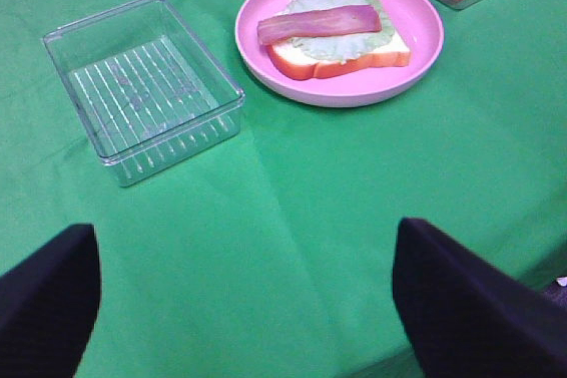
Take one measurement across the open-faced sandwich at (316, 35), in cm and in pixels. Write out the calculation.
Real size: about 13.8 cm
Opposite edges: (261, 44), (393, 23)
Size in pixels = sqrt((393 - 261)^2 + (44 - 23)^2) = 134 px
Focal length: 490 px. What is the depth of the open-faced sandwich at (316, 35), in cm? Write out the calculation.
Depth = focal length * real size / size in pixels = 490 * 13.8 / 134 = 50.5 cm
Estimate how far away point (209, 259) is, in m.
0.383
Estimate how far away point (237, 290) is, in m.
0.366
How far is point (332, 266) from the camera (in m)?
0.374
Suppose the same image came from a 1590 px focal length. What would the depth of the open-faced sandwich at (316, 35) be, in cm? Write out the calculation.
Depth = focal length * real size / size in pixels = 1590 * 13.8 / 134 = 163.7 cm
